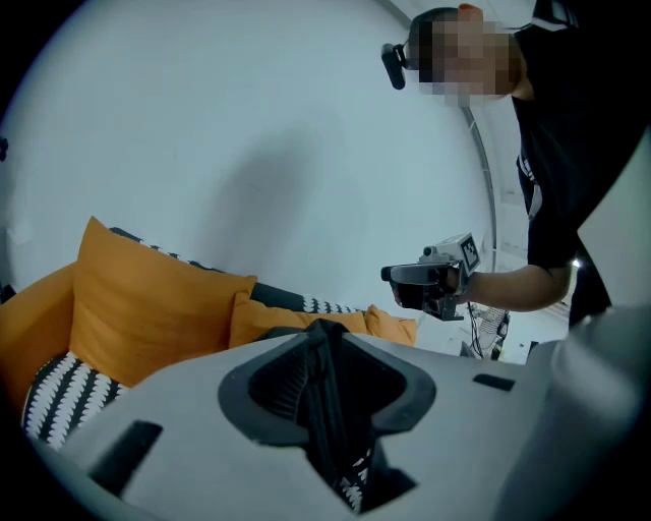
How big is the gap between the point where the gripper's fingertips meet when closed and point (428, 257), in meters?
0.262

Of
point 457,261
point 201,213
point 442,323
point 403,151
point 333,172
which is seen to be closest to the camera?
point 457,261

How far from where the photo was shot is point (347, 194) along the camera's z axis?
22.55 inches

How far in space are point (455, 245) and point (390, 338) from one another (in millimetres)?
553

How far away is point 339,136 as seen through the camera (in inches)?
19.20

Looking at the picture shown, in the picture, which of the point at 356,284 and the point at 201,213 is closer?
the point at 201,213

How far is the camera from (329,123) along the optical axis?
0.454 m

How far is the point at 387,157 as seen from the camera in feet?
2.011

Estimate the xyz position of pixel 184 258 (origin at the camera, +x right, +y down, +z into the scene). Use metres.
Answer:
(-0.417, -0.004, 0.364)

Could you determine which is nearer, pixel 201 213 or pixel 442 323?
pixel 201 213

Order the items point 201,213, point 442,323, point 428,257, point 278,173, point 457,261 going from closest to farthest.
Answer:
point 457,261 < point 428,257 < point 201,213 < point 278,173 < point 442,323

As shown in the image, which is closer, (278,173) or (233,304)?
(233,304)

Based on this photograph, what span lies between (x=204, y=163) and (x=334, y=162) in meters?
0.425

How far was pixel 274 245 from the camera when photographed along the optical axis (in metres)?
0.495

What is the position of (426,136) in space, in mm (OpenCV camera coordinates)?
(634, -771, 699)

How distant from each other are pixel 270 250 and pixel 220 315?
26.3cm

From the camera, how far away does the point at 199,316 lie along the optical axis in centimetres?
25.5

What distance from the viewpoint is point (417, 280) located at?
21.4 cm

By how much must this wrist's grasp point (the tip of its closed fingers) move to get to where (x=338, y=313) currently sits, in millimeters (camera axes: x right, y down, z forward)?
(46, 165, 494)

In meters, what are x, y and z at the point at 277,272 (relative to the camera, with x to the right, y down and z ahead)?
(-0.167, 0.042, 0.524)

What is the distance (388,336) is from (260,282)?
1.873 ft

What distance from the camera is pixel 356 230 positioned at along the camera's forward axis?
0.639 m

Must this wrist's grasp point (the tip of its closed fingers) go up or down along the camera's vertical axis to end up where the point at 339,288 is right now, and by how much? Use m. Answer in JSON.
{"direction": "down", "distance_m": 0.073}

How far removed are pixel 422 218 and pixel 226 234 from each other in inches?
40.28

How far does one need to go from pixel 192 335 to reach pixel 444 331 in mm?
1538

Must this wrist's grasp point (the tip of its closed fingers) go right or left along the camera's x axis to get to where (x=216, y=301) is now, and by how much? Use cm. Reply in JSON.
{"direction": "left", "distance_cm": 24.2}

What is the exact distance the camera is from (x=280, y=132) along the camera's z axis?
396mm
